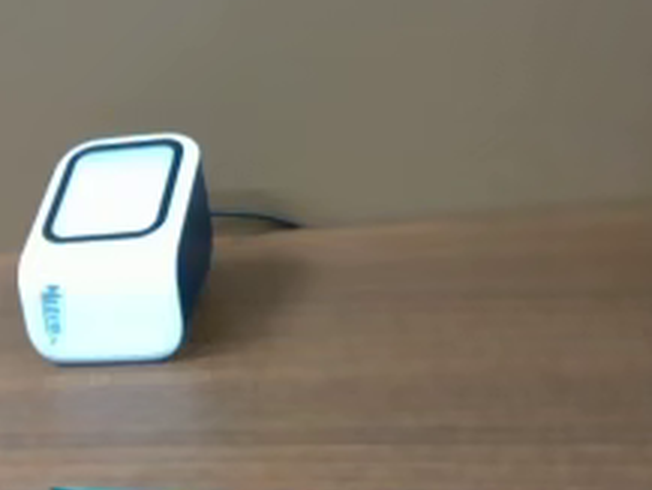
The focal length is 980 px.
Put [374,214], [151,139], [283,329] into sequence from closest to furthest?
[283,329], [151,139], [374,214]

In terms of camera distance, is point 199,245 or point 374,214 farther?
point 374,214

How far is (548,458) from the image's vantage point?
1.323 feet

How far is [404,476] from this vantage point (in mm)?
404

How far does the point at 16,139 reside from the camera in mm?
637

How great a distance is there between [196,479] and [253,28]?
0.287 m

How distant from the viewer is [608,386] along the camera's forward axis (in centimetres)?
44.4

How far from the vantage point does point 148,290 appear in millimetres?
496

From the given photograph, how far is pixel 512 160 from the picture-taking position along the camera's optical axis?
0.610 m

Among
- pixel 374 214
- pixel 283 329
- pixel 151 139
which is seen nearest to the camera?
pixel 283 329

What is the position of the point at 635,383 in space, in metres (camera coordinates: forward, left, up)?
(0.444, -0.136, -0.062)

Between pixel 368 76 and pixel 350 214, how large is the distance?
9.3 cm

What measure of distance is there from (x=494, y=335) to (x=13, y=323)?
0.932ft

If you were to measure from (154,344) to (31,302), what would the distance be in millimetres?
70

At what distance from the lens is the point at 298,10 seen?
58.1cm

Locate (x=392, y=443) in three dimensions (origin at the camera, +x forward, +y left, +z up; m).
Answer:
(0.426, -0.028, -0.086)

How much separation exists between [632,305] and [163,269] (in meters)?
0.237

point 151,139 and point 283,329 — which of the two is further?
point 151,139

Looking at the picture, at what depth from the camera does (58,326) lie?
51.0cm

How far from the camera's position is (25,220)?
66.3 cm

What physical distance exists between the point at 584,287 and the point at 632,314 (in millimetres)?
37

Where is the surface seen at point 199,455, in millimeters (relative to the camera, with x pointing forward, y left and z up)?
(433, 57, -94)
